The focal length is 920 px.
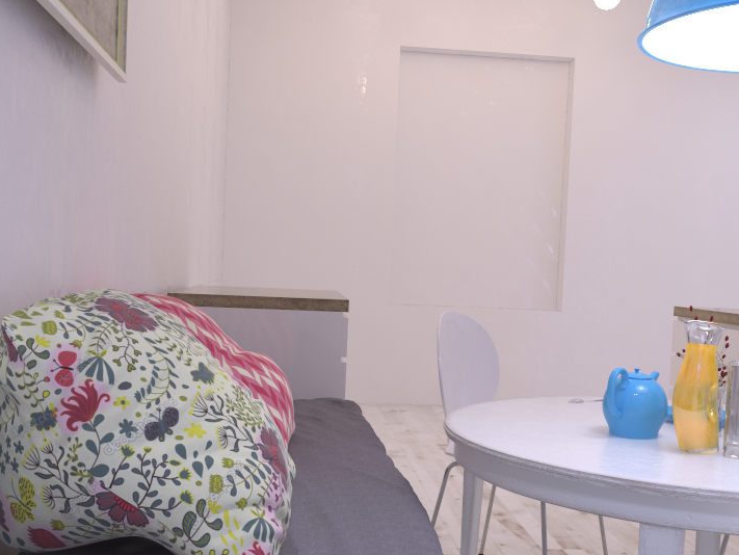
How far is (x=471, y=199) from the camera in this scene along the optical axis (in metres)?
6.58

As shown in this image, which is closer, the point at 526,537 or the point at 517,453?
the point at 517,453

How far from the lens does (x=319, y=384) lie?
11.1 feet

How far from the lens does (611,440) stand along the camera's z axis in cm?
192

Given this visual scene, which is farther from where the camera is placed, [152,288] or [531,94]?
[531,94]

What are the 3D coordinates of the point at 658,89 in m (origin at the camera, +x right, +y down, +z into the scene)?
(2.05, -1.33, 6.54)

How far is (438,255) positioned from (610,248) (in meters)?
1.23

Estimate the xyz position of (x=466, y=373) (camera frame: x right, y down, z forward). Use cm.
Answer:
(31, 31, 293)

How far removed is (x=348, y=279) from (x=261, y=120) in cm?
123

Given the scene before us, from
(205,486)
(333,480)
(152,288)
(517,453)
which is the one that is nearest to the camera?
(205,486)

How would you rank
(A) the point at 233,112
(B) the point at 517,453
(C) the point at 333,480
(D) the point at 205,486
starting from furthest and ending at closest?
1. (A) the point at 233,112
2. (C) the point at 333,480
3. (B) the point at 517,453
4. (D) the point at 205,486

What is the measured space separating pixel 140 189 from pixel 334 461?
119cm

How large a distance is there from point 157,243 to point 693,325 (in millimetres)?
2102

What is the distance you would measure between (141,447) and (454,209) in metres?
5.34

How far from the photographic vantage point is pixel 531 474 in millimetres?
1713

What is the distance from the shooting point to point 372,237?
6.40 metres

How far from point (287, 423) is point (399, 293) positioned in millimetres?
4405

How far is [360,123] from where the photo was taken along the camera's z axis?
6374mm

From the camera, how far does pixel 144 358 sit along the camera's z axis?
145cm

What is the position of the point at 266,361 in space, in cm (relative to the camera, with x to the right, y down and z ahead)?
(-25, 21, 226)

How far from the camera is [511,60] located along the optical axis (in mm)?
6588

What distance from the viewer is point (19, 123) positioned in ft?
5.46

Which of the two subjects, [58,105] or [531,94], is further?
[531,94]
